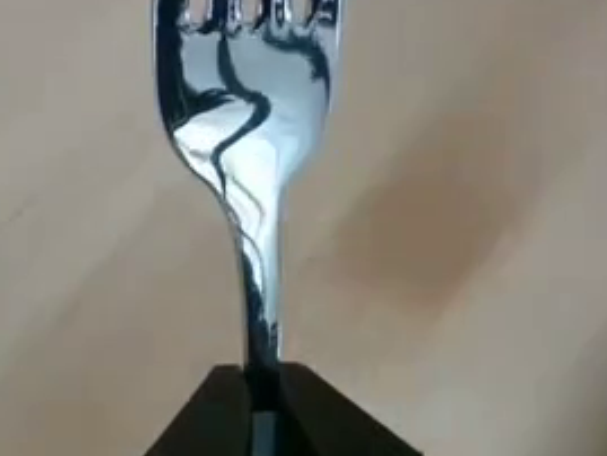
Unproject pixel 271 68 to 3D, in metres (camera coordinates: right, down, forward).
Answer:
(-0.005, -0.021, 0.101)

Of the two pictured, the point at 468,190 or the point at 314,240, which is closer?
the point at 314,240

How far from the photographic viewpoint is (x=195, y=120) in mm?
99

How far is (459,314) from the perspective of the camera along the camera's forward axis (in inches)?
9.51

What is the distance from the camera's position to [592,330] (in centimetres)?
26.4

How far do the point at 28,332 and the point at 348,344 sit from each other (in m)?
0.095

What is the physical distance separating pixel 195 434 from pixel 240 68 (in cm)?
4.9

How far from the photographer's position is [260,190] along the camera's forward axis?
102mm

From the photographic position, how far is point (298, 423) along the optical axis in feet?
0.274

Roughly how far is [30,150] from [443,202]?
12.9 centimetres

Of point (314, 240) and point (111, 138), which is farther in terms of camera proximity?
point (314, 240)

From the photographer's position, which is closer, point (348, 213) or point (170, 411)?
point (170, 411)

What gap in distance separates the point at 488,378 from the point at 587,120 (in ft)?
0.316

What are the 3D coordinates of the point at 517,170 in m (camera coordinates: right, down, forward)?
(0.068, -0.018, 0.258)

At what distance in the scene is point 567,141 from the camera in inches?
10.58

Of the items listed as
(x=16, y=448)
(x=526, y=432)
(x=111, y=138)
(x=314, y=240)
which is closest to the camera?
(x=16, y=448)

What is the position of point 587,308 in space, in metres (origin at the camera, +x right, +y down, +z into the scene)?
(0.092, 0.027, 0.264)

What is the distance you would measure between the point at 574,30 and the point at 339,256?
121 millimetres

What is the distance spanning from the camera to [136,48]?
0.204 meters

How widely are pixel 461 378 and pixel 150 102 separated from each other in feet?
0.420

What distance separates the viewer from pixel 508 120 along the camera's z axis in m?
0.259

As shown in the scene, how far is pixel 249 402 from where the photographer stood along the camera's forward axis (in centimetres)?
9.0

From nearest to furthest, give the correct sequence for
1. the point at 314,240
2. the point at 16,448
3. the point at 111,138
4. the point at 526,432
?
1. the point at 16,448
2. the point at 111,138
3. the point at 314,240
4. the point at 526,432
